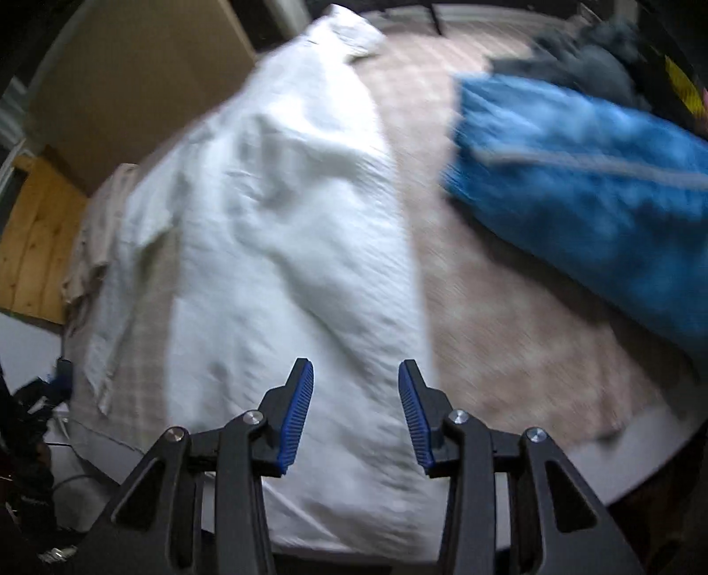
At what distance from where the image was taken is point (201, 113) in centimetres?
37.4

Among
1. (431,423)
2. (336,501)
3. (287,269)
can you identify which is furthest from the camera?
(287,269)

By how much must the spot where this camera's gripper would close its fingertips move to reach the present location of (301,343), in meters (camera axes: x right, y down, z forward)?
(-0.035, -0.004, 0.046)

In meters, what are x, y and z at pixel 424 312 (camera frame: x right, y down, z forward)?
(0.044, 0.011, 0.165)

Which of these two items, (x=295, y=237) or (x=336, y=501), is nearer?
(x=336, y=501)

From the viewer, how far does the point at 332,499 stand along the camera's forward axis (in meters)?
0.14

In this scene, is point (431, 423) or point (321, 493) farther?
point (321, 493)

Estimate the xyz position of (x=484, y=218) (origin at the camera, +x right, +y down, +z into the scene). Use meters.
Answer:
(0.089, -0.051, 0.164)

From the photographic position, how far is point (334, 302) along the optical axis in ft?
0.58

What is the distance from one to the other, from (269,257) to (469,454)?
0.613ft

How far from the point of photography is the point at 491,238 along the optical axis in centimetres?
16.7

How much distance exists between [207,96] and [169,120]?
0.10 meters

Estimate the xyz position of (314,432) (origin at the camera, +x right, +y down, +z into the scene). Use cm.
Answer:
(-2.4, 8.9, 15.8)

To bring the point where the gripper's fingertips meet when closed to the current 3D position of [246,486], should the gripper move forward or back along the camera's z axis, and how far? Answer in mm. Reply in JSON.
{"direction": "back", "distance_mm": 81}

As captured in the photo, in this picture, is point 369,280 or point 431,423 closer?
point 431,423

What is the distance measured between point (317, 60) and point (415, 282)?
340mm

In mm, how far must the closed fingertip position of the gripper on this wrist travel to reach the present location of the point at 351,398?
40

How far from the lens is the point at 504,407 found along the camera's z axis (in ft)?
0.44

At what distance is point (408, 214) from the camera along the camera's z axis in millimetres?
186

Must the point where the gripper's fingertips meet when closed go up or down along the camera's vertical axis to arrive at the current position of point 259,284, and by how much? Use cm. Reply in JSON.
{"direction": "up", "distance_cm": 4.4}

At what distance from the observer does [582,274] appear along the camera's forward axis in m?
0.13

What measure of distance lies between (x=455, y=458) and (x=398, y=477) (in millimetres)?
99

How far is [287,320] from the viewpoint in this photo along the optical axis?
0.18m

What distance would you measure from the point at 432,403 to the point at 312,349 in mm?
103

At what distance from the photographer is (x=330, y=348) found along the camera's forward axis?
6.69 inches

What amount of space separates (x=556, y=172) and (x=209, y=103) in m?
0.53

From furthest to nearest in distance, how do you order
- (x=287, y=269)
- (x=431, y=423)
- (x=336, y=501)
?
(x=287, y=269), (x=336, y=501), (x=431, y=423)
